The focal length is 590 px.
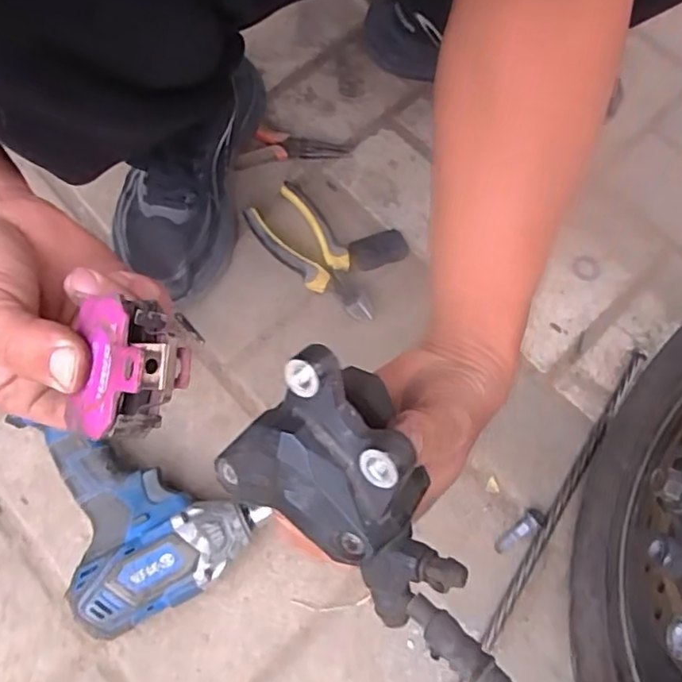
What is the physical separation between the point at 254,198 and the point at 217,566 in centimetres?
33.1

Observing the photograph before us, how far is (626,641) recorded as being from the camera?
38.8 centimetres

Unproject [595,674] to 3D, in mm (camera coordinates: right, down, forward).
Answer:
(158, 206, 394)

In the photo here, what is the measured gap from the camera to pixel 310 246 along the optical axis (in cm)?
55.9

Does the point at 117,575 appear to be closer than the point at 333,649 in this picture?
Yes

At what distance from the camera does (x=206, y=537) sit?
1.389ft

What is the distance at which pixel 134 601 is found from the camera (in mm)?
407

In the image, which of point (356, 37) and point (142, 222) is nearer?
point (142, 222)

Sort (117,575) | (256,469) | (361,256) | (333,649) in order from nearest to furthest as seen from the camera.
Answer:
1. (256,469)
2. (117,575)
3. (333,649)
4. (361,256)

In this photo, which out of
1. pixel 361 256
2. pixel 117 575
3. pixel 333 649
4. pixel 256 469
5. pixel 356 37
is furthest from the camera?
pixel 356 37

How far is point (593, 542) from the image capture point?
17.48 inches

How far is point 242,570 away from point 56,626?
0.463 ft

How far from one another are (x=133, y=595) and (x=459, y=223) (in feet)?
1.06

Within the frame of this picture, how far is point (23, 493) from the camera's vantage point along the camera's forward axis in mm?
475

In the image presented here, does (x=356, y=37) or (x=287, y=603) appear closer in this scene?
(x=287, y=603)

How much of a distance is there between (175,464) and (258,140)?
1.059ft

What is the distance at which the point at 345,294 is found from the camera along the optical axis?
0.53 metres

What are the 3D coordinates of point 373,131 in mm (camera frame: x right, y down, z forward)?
(32, -222, 599)

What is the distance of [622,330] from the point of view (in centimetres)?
54.8

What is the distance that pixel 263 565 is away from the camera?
47.1 cm

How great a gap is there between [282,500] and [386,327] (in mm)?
316

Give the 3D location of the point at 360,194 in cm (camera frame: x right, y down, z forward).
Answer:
(1.7, -14.9, 57.6)

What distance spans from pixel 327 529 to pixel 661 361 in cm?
32.4
